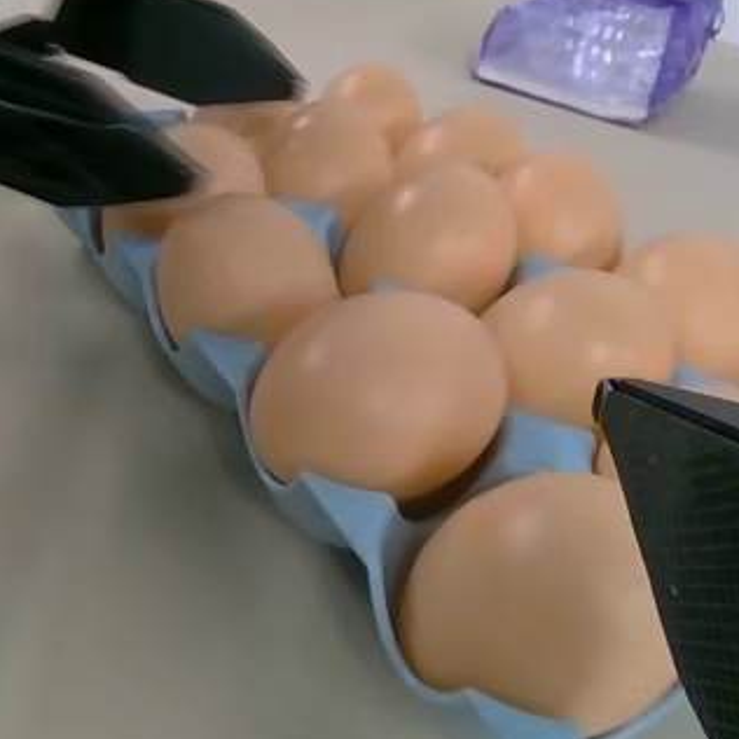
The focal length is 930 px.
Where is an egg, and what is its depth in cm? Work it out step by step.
Position in the image: (527, 599)
Edges: (487, 492), (557, 720)
Size in the image = sqrt((557 - 487)**2 + (720 - 492)**2) = 239 px
Physical size ~ 3.8 cm
Distance = focal length * physical size / size in the image = 930 * 3.8 / 239 = 14.8 cm
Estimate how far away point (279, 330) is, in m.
0.208
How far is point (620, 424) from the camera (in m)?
0.099
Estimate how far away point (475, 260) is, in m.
0.233
